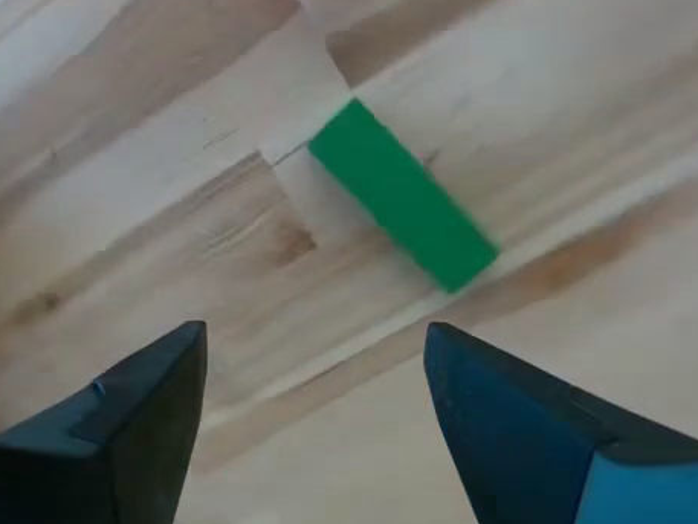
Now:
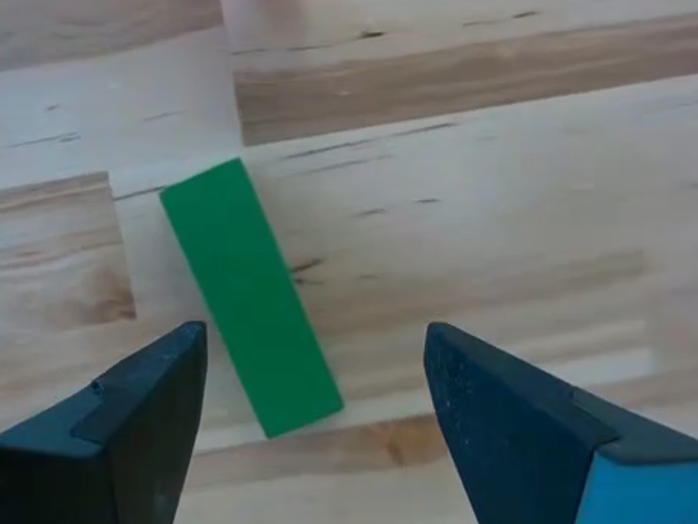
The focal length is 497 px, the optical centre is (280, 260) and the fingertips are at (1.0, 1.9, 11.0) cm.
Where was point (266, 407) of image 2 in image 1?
[444, 274]
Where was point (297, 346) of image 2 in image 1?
[449, 218]
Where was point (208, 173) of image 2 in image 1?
[337, 117]
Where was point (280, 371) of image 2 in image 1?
[444, 242]
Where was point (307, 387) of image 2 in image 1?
[467, 250]
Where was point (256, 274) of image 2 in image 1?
[400, 176]
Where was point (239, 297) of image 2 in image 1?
[393, 198]
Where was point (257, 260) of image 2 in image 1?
[397, 165]
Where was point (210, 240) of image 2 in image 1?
[357, 164]
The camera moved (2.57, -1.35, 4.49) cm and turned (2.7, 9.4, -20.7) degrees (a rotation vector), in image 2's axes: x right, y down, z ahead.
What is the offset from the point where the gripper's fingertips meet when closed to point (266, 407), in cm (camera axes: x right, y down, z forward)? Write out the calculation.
Same point in image 1: (444, 274)
Lens distortion: small
Without the rotation = (444, 274) rotated by (-2.7, -9.4, 20.7) degrees = (341, 337)
Parallax in x = 341 - 266 = 75 px
Pixels from centre = 341 - 280 = 61 px
Depth = (focal length * move right - pixels from centre * move ahead) / parallax = (497 * 2.57 - 61 * 4.49) / 75 = (1277.29 - 273.89) / 75 = 1003.4 / 75 = 13.4 cm
Right of the camera = (x - centre x) * depth / focal length = (266 - 280) * 13.4 / 497 = -0.4 cm
Down from the camera = (y - centre y) * depth / focal length = (407 - 260) * 13.4 / 497 = 4.0 cm
From the fingertips = (right, down, depth) - fingertips = (-0.4, 4.0, 13.4) - (1.0, 1.9, 11.0) = (-1.4, 2.1, 2.4) cm
Would the fingertips close on that exact spot? no
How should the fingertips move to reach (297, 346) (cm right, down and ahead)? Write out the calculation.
Same point in image 1: (449, 218)
Lens distortion: small
Without the rotation = (449, 218) rotated by (-2.7, -9.4, 20.7) degrees = (363, 288)
Parallax in x = 363 - 297 = 66 px
Pixels from centre = 363 - 280 = 83 px
Depth = (focal length * move right - pixels from centre * move ahead) / parallax = (497 * 2.57 - 83 * 4.49) / 66 = (1277.29 - 372.67) / 66 = 904.62 / 66 = 13.7 cm
Right of the camera = (x - centre x) * depth / focal length = (297 - 280) * 13.7 / 497 = 0.5 cm
Down from the camera = (y - centre y) * depth / focal length = (346 - 260) * 13.7 / 497 = 2.4 cm
From the fingertips = (right, down, depth) - fingertips = (0.5, 2.4, 13.7) - (1.0, 1.9, 11.0) = (-0.5, 0.5, 2.7) cm
Would the fingertips close on that exact spot? no
